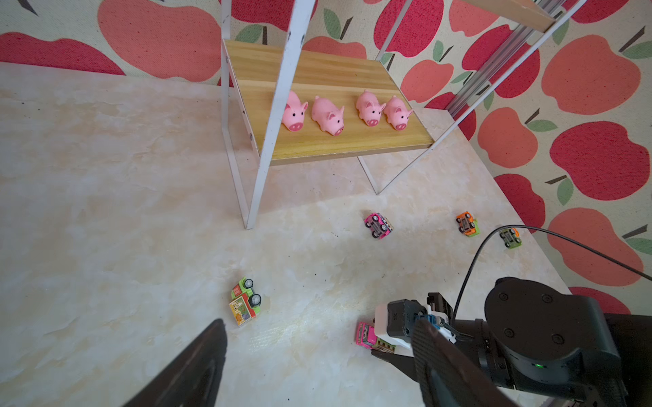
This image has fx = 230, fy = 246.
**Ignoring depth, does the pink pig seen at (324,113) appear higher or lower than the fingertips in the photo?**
In the photo, the pink pig seen at (324,113) appears higher than the fingertips.

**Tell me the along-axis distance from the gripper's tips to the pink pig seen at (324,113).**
About 23.3 centimetres along the axis.

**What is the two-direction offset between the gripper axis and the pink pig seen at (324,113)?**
You'd move 0.4 centimetres to the right and 4.9 centimetres up.

